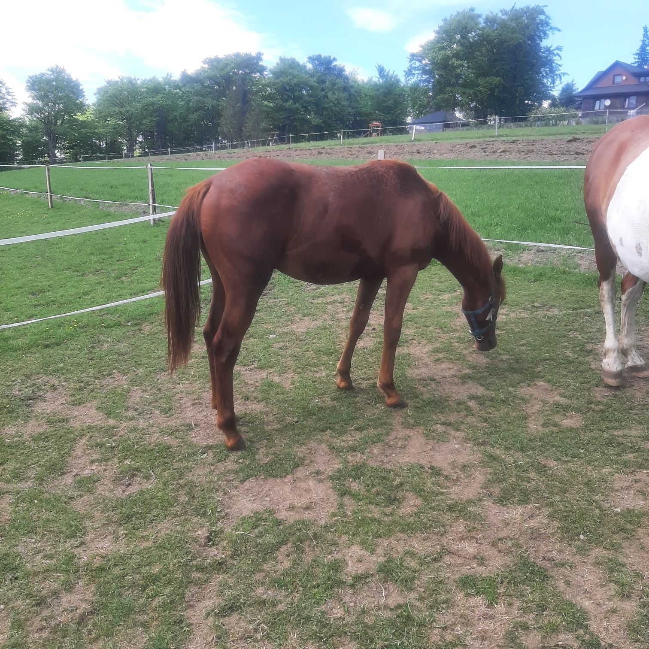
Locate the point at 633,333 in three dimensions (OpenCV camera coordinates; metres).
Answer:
(2.54, 0.07, 3.72)

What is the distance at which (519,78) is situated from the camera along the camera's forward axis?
165ft

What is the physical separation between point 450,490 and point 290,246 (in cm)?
170

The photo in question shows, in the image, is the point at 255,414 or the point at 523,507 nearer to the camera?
the point at 523,507

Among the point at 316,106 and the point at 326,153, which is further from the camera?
the point at 316,106

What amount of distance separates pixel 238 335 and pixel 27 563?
150 cm

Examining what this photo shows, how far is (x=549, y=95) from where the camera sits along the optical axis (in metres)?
50.9

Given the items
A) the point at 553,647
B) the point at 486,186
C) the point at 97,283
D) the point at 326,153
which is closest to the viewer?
the point at 553,647

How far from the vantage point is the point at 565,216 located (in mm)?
7590

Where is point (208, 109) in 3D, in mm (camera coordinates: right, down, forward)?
(-15088, -28020, 58906)

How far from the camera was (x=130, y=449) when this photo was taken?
2924 millimetres

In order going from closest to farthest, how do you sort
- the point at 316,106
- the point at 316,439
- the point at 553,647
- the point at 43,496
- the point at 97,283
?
1. the point at 553,647
2. the point at 43,496
3. the point at 316,439
4. the point at 97,283
5. the point at 316,106

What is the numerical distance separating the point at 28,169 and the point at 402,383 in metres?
29.9

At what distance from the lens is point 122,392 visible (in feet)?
11.9

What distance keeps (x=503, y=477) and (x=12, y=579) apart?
8.13 ft

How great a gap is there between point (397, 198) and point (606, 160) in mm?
1672

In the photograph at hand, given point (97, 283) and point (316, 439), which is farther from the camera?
point (97, 283)

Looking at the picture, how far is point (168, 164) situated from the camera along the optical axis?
2341 centimetres

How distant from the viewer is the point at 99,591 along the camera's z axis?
6.29 ft

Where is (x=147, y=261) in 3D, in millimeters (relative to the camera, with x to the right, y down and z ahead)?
(-2953, -1056, 7531)

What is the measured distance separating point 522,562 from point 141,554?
5.67 feet

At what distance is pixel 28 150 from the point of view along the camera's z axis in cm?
4388

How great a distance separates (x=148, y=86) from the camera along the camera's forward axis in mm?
60469
